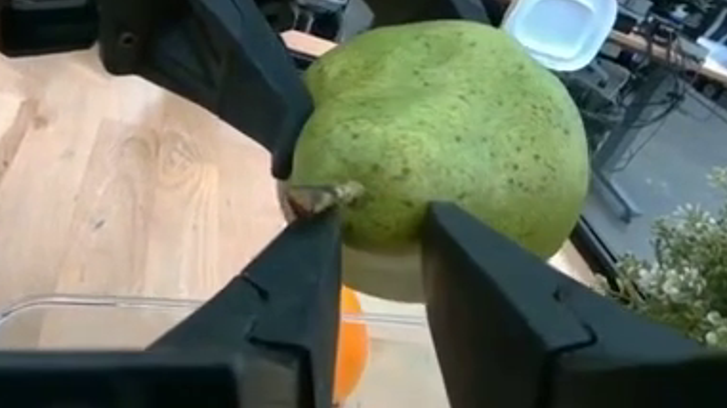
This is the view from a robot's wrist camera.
Towing the orange at column 355, row 355 and the green pear away from the lens together, is the orange at column 355, row 355 the trailing one?
no
To stretch a string straight from the camera to one object, which needs the shorter string, the green pear or the orange at column 355, row 355?
the green pear
Suppose the wrist-camera picture is spun 180 degrees. Of the green pear or the orange at column 355, row 355, which ends up closer to the image's top?
the orange
